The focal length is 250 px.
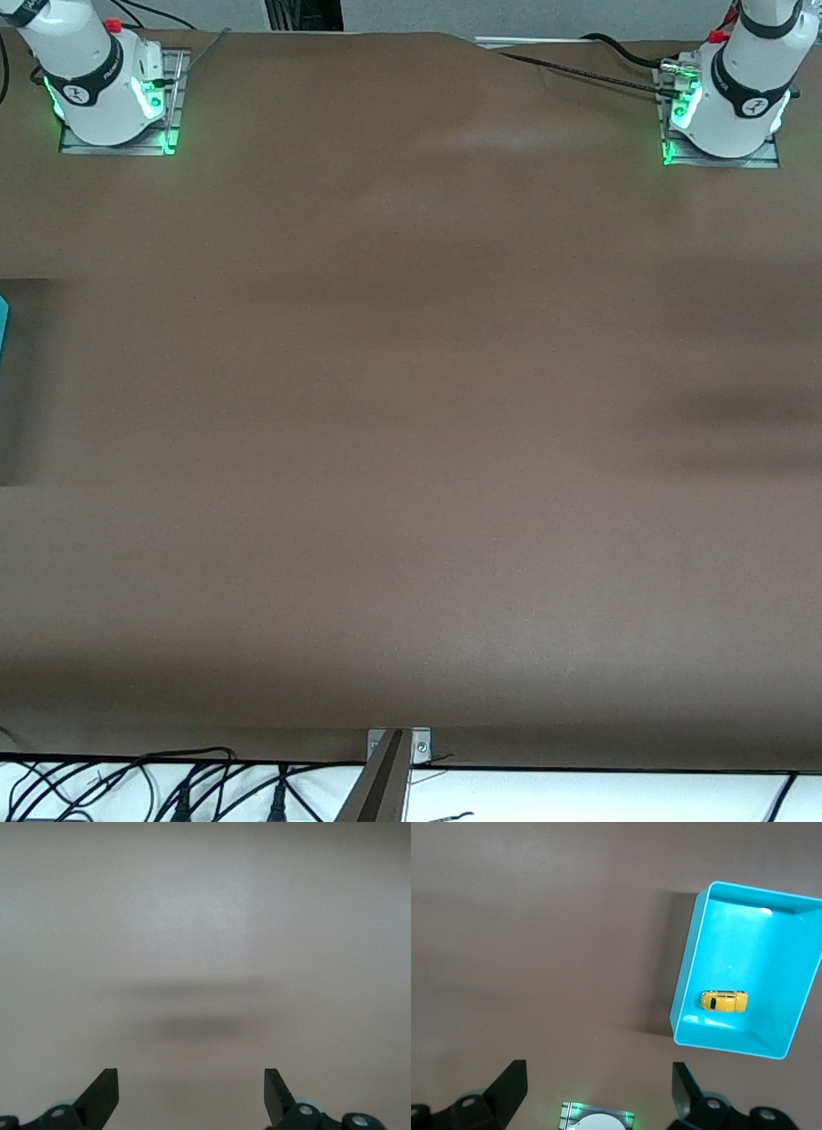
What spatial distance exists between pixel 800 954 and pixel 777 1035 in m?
0.173

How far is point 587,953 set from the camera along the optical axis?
56.9cm

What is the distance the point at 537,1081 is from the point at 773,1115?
0.654m

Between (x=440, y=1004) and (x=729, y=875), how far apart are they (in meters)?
0.733

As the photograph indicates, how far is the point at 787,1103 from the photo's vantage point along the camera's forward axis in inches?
25.70

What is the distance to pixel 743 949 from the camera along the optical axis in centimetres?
56.0

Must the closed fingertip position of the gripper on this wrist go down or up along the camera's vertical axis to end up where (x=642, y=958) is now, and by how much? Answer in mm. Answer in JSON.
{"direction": "up", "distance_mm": 102}

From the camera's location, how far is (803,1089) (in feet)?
2.107

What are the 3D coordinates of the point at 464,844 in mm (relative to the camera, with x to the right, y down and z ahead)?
(-325, -280, 519)

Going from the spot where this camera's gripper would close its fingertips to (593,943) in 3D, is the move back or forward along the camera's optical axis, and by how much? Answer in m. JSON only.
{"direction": "forward", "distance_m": 0.399}

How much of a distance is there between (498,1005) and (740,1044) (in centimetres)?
56.2

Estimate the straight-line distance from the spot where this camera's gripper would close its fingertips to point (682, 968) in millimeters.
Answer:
419

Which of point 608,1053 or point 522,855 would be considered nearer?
point 522,855

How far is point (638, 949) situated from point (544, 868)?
266mm

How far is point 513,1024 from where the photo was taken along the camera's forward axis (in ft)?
2.002

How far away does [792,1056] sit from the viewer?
0.621 m

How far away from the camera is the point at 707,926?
21.63 inches

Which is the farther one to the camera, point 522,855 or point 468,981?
point 468,981

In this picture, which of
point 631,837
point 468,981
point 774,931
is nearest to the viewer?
point 631,837

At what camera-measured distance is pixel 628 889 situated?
0.536m

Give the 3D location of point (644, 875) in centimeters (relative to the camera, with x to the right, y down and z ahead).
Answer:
(5.5, -21.7, 52.9)

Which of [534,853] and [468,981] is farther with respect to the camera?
[468,981]

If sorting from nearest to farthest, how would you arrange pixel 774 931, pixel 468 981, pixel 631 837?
pixel 631 837 → pixel 774 931 → pixel 468 981

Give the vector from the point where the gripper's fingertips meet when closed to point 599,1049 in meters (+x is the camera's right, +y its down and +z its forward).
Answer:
(-0.036, 0.124, 0.460)

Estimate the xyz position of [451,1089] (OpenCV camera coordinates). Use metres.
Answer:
(-0.443, 0.301, 0.655)

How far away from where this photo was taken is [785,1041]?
501mm

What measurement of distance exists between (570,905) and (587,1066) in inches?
15.65
